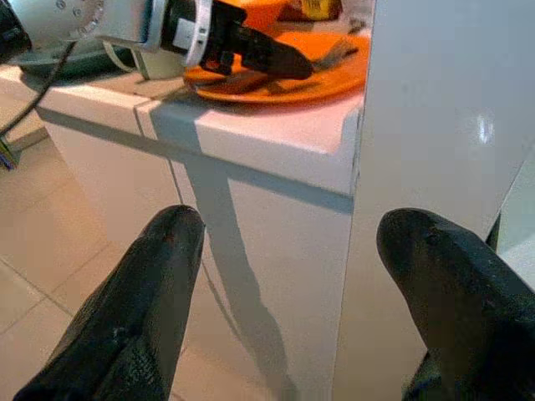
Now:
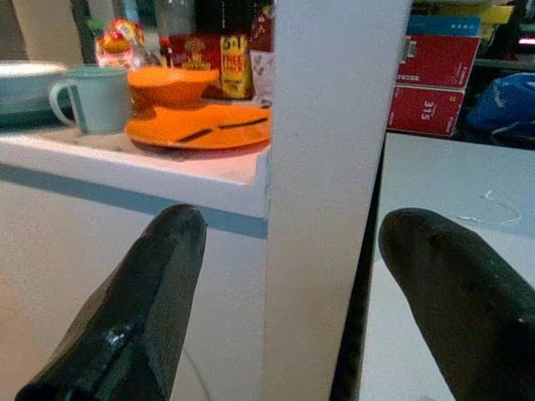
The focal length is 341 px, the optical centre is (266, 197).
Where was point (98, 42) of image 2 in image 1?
out of view
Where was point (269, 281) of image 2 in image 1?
[351, 262]
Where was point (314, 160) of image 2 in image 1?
[428, 127]
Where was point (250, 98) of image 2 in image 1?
[336, 18]
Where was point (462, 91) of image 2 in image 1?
out of view
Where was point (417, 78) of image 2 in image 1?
out of view
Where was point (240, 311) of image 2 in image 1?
[315, 284]
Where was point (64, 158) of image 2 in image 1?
[124, 112]
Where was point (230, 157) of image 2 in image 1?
[306, 109]
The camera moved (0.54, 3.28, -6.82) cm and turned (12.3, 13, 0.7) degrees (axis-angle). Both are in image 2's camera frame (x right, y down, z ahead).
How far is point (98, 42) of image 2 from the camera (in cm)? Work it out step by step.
Same point in image 1: out of view, so can't triangulate
Depth ≈ 70.7 cm
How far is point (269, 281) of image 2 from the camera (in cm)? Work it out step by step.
Same point in image 1: (351, 262)
Lens distortion: small
Without the rotation = (351, 262) rotated by (-12.3, -13, -0.7) degrees = (276, 339)
Parallax in y = 339 − 281 = 58 px
Pixels from centre = 339 − 197 = 142 px
Depth = (focal length × move down − pixels from centre × move ahead) ÷ parallax = (341 × 3.28 − 142 × (-6.82)) ÷ 58 = (1118.48 − (-968.44)) ÷ 58 = 2086.92 ÷ 58 = 36.0 cm
